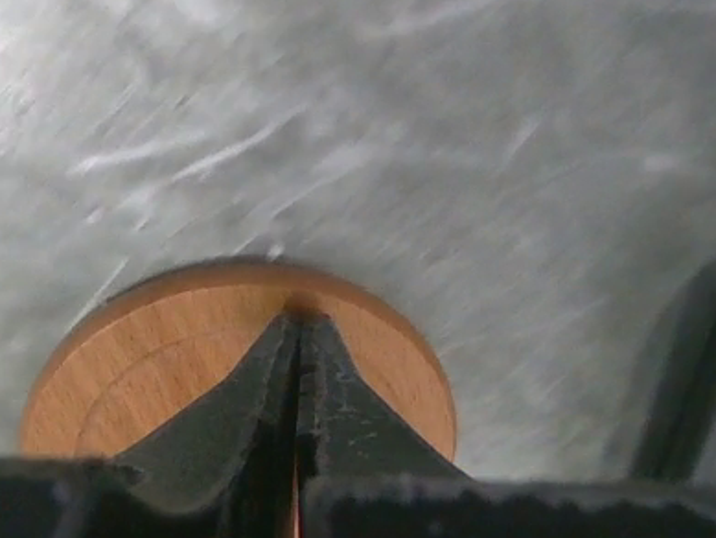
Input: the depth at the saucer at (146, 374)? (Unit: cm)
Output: 15 centimetres
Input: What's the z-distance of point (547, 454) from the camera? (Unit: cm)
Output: 19 centimetres
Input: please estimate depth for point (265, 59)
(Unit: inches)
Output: 5 inches
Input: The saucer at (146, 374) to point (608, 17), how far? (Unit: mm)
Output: 107 millimetres
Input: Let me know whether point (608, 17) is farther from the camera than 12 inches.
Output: no
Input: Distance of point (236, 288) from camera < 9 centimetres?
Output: no
